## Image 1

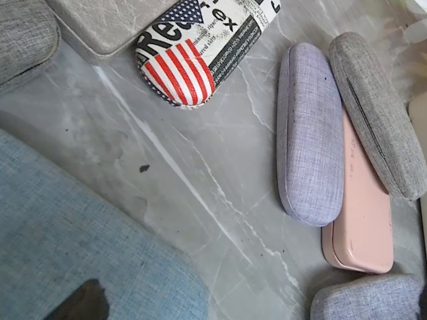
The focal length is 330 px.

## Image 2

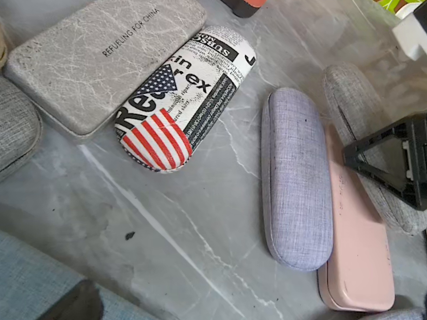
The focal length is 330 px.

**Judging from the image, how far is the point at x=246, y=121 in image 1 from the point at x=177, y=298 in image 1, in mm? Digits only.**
142

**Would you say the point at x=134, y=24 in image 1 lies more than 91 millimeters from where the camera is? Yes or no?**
Yes.

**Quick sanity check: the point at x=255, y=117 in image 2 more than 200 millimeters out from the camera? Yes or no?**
Yes.

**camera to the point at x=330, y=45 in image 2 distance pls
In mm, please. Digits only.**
439

